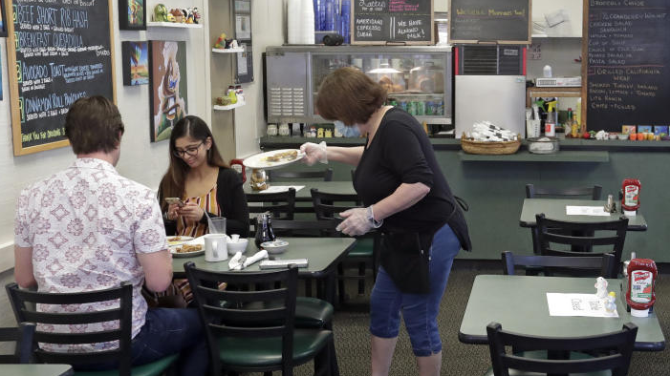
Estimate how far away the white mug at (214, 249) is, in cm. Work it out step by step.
Endpoints: (216, 233), (216, 262)
True size ≈ 12.1 cm
Size in the image = 262 − 233 = 29 px
Focal length ≈ 790 px
Distance from the camera = focal length × true size ÷ size in the image = 790 × 12.1 ÷ 29 = 329.6 cm
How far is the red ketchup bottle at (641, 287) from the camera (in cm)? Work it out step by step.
Endpoints: (642, 258), (638, 316)
True size ≈ 20.4 cm
Size in the image = √((642 − 638)² + (316 − 258)²) = 58 px
Distance from the camera = focal length × true size ÷ size in the image = 790 × 20.4 ÷ 58 = 277.9 cm
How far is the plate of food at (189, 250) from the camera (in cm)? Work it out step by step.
Endpoints: (170, 252), (203, 248)
True size ≈ 14.3 cm
Size in the image = √((203 − 170)² + (252 − 248)²) = 33 px
Distance from the camera = focal length × true size ÷ size in the image = 790 × 14.3 ÷ 33 = 342.3 cm
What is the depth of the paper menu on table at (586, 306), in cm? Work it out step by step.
Endpoints: (547, 304), (616, 305)
True size ≈ 24.9 cm
Size in the image = √((616 − 547)² + (305 − 304)²) = 69 px
Distance from the camera = focal length × true size ÷ size in the image = 790 × 24.9 ÷ 69 = 285.1 cm
